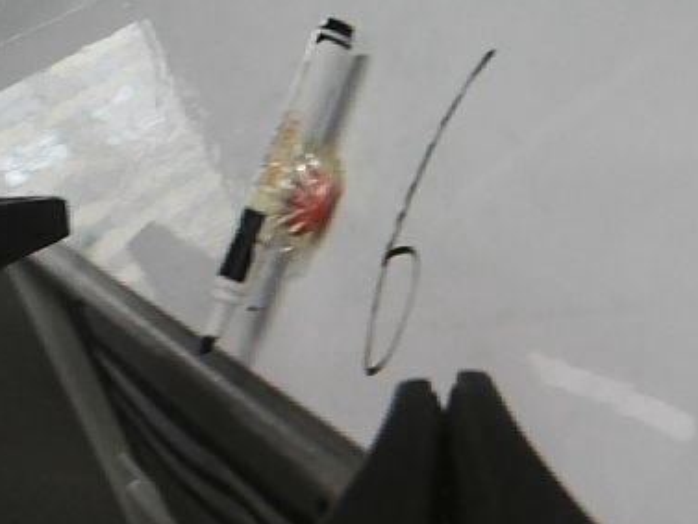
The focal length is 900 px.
how far away is pixel x=691, y=152 from the camera in this shot -> 244 millimetres
Which is at less depth: pixel x=652, y=497 or pixel x=287, y=217? -> Pixel x=652, y=497
What distance is pixel x=532, y=341 from the camera at? -> 272 millimetres
Pixel x=19, y=523 and pixel x=591, y=193: which one is nearer to the camera? -> Pixel x=591, y=193
What's the camera depth reading for pixel x=608, y=102? -> 270 millimetres
